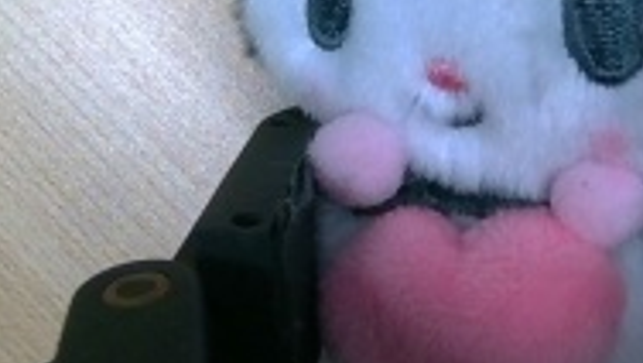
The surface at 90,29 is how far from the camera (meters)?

0.131 meters.

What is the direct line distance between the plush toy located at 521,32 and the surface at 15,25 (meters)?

Around 0.102 meters.

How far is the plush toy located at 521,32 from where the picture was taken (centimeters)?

The camera is 5.9 centimeters from the plush toy located at 521,32.

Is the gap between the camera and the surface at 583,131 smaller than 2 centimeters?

No.

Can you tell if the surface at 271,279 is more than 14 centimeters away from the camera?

No.

